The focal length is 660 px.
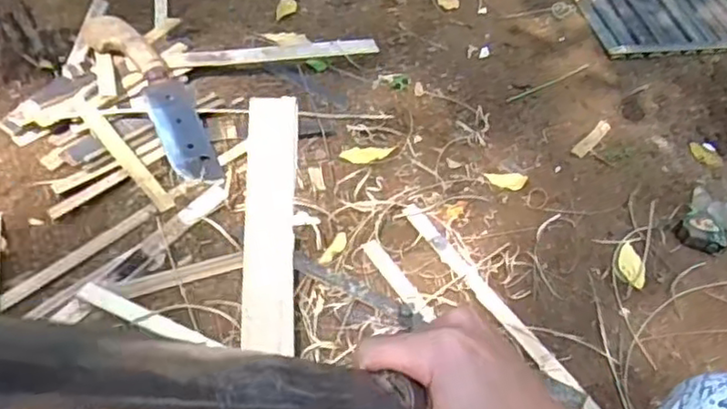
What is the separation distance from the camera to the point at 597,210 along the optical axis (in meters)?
1.158

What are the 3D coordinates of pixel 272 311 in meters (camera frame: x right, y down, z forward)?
(-0.040, 0.049, 0.311)

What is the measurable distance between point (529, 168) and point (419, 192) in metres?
0.227

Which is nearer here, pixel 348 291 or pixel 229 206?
pixel 348 291

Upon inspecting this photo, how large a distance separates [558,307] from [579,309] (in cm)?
3.3

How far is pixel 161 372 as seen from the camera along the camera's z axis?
0.229 m

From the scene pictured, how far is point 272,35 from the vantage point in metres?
1.546

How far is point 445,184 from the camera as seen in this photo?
1.222m

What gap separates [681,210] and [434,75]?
0.624 metres

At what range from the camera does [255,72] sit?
1.397 meters

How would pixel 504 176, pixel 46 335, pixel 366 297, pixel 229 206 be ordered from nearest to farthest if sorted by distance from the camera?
1. pixel 46 335
2. pixel 366 297
3. pixel 229 206
4. pixel 504 176

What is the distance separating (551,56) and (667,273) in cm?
69.4

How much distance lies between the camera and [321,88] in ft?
4.599

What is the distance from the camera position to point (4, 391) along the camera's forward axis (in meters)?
0.188

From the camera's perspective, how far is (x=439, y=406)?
0.993ft

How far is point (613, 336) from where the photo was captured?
96.2 cm

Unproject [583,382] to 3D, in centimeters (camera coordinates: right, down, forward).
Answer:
(31.9, 25.7, 90.3)

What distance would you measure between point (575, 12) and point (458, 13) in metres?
0.309

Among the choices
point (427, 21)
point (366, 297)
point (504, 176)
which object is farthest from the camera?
point (427, 21)

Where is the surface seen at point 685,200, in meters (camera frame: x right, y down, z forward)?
(0.598, -0.009, 1.150)

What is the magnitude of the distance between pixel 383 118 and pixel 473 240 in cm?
36.1

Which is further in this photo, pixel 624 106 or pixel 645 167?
pixel 624 106
